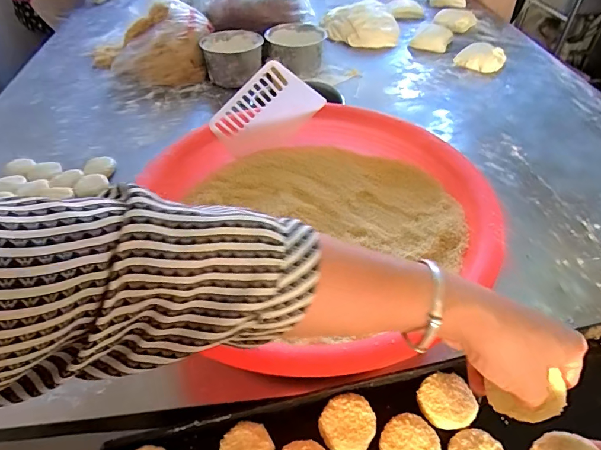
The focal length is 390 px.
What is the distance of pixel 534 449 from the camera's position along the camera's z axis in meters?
0.367

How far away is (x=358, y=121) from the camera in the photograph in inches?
24.02

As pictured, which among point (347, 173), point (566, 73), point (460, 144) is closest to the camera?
point (347, 173)

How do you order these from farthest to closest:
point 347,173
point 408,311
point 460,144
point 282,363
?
point 460,144, point 347,173, point 282,363, point 408,311

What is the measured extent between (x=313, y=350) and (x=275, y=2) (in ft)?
3.067

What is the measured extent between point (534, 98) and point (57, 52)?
1.294 metres

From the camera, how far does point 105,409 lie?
448 mm

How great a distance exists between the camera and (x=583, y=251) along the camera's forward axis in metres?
0.581

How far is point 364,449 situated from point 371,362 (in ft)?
0.412

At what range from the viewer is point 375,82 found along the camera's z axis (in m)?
0.970

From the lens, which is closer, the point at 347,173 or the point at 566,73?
the point at 347,173

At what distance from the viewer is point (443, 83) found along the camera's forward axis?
96.7 centimetres

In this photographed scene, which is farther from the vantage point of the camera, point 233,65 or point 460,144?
point 233,65

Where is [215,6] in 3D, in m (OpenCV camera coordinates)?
(-0.229, -0.589, 1.050)

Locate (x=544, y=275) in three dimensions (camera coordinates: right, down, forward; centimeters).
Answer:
(34.9, 7.2, 55.7)

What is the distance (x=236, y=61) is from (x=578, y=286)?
0.801m

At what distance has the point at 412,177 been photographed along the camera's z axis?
56.3cm

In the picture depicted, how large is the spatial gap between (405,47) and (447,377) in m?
0.960

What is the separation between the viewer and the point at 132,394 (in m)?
0.463

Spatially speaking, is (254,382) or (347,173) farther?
(347,173)

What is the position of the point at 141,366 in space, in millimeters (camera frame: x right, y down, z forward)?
(-100, 89, 246)

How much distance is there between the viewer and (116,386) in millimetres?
471

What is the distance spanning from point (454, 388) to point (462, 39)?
100.2 centimetres
